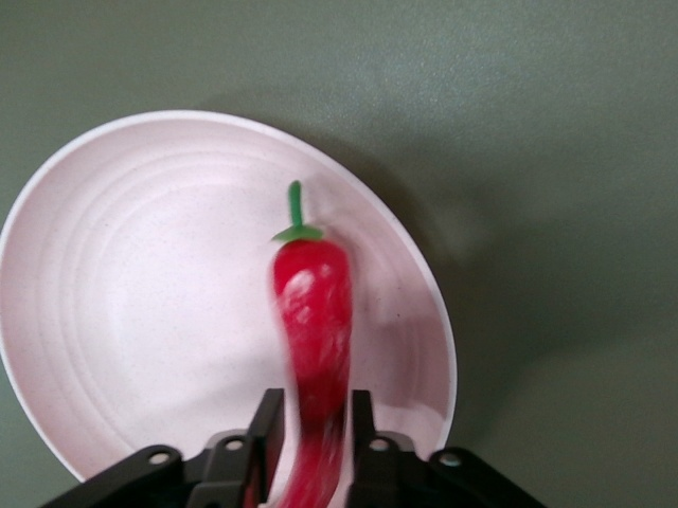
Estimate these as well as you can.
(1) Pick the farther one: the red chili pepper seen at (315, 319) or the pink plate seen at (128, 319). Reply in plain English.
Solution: The pink plate is farther.
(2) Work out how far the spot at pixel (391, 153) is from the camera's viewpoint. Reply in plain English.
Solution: Close to 154 millimeters.
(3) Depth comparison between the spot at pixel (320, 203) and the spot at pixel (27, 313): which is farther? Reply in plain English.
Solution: The spot at pixel (27, 313).
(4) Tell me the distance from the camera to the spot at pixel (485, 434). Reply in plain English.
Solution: Close to 177 millimeters.
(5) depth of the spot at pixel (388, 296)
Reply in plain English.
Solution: Looks like 159 millimeters.
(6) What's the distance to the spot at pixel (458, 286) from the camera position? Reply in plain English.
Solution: Roughly 162 millimeters.
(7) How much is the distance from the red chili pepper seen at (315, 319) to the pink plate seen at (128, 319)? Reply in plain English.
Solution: approx 106 millimeters
